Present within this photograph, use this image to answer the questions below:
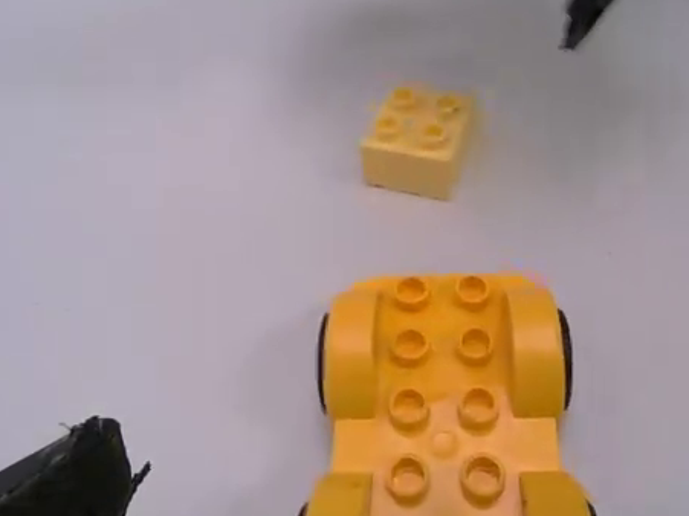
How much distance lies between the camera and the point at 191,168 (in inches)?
9.15

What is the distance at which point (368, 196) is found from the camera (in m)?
0.211

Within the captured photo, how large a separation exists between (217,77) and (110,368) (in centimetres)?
14.2

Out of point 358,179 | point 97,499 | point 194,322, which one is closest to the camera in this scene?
point 97,499

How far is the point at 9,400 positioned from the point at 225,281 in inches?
2.64

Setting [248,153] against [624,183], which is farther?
[248,153]

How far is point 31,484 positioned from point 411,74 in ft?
0.709

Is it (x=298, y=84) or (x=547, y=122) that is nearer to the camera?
(x=547, y=122)

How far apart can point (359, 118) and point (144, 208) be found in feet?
0.288

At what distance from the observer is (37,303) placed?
0.201 metres

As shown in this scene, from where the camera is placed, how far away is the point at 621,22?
259 millimetres

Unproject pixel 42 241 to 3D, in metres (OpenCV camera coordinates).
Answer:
(-0.104, -0.006, 0.218)

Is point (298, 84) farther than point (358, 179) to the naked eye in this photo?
Yes

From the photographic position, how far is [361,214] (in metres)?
0.206

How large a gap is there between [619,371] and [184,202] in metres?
0.156

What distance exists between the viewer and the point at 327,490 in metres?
0.123

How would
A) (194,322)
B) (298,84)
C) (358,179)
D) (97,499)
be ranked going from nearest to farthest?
(97,499), (194,322), (358,179), (298,84)

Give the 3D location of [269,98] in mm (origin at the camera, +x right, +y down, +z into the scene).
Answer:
(-31, -67, 254)

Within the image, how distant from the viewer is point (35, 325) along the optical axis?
196mm

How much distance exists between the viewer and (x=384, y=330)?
15.1cm

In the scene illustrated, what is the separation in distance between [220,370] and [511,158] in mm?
124

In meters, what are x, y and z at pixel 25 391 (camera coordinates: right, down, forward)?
(-0.090, 0.038, 0.181)

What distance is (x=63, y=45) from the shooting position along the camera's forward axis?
300mm
